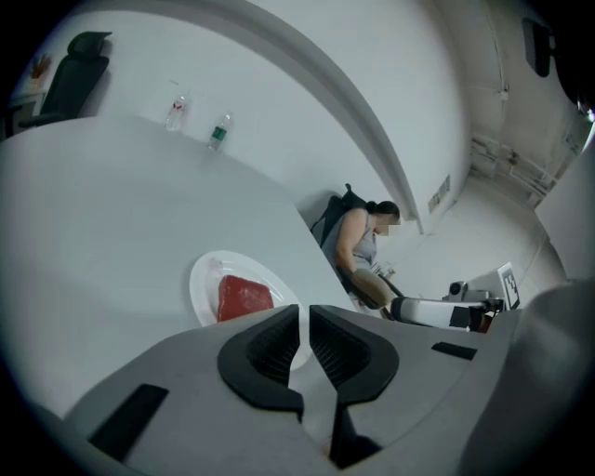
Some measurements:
Which is nearer in depth, pixel (241, 198) or the meat near (244, 297)? Tell me briefly. -> The meat near (244, 297) is closer to the camera.
What's the depth of pixel (208, 297) in this frame? Tell me briefly. -> The camera is 124 mm from pixel (208, 297).
Compute the depth of pixel (355, 237) in camera coordinates. Tell me briefly. -> Around 697 mm.
Camera distance of pixel (256, 264)? Tell me briefly. -> About 203 mm from the camera.
Depth of pixel (409, 180) from the viewer? Tell me briefly. -> The camera is 1064 mm from pixel (409, 180).
Work out how far pixel (423, 174) is from the meat near (244, 297). Tell me briefly. -> ~1761 mm
